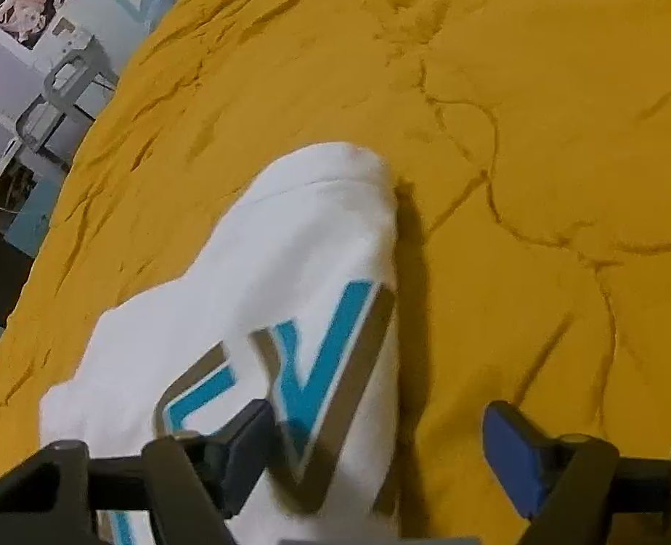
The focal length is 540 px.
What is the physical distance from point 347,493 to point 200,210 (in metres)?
0.337

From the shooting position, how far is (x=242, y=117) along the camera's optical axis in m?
0.508

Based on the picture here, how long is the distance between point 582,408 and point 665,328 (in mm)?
31

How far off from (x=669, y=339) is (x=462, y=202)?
10.7cm

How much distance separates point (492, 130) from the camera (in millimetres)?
220

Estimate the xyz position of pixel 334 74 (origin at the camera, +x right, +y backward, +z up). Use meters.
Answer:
(-0.003, -0.404, 0.153)

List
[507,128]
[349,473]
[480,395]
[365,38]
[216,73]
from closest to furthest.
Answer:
[349,473] → [480,395] → [507,128] → [365,38] → [216,73]

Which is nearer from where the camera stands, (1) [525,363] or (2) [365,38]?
(1) [525,363]

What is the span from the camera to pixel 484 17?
283mm

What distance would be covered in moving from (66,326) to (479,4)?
1.676 feet

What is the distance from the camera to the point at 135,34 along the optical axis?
173.2 cm

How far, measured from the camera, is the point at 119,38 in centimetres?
174.4

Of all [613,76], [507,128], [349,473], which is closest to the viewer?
[349,473]

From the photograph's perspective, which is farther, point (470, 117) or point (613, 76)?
point (470, 117)

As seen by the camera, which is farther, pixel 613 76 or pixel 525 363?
pixel 613 76

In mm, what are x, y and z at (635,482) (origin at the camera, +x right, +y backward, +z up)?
(50, -77, -35)

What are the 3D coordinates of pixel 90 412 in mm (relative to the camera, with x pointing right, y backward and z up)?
(-123, -247, -68)

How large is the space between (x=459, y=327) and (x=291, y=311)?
5.5 cm

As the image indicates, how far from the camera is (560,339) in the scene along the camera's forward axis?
146mm

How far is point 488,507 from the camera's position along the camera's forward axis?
0.435 ft

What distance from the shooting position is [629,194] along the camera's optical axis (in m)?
0.151

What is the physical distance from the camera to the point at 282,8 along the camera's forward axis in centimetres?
75.6

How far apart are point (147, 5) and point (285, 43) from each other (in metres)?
0.851
